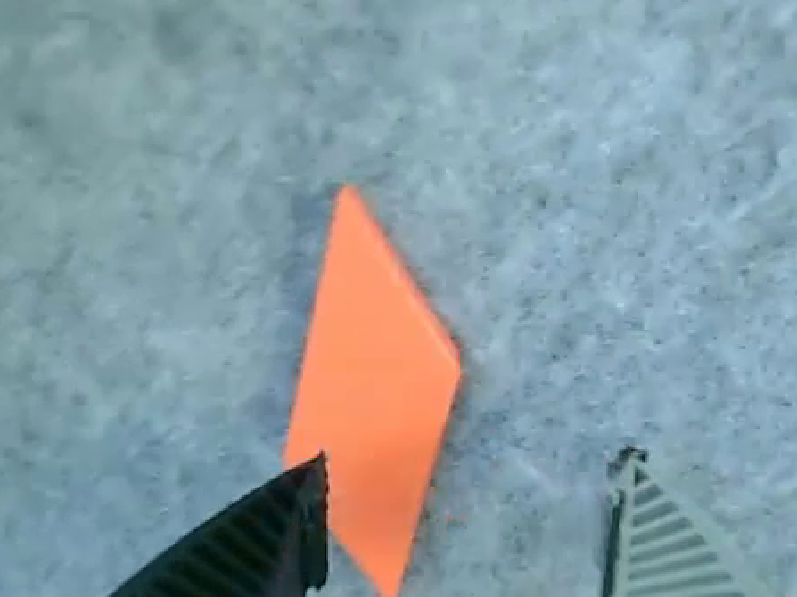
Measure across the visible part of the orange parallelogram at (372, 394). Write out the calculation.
Physical size: about 2.5 cm
Edge pixels: (299, 379), (451, 410)
Apparent size = sqrt((451 - 299)^2 + (410 - 379)^2) = 155 px
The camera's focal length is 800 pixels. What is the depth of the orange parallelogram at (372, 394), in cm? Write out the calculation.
Depth = focal length * physical size / apparent size = 800 * 2.5 / 155 = 12.9 cm
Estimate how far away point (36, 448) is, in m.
0.149
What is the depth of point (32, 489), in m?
0.152
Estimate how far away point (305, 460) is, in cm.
13.7
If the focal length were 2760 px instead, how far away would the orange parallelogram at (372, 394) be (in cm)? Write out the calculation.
Depth = focal length * physical size / apparent size = 2760 * 2.5 / 155 = 44.5 cm
